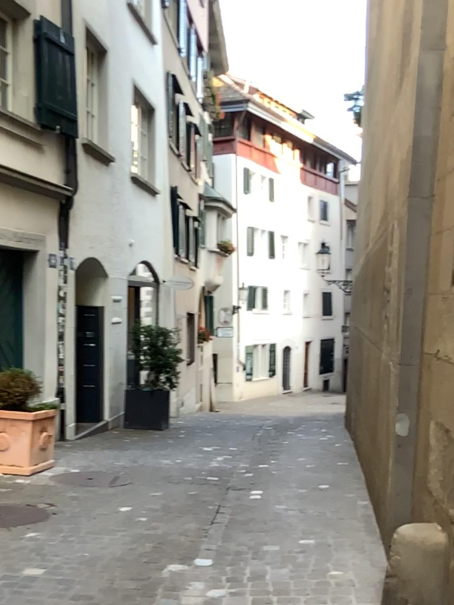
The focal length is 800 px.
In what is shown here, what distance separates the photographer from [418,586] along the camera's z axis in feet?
10.8

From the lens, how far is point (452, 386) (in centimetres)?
346

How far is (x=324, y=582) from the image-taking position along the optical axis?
4.00 m

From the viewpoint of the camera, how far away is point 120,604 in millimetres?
3646

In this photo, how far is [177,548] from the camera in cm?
461

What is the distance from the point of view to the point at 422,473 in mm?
4003
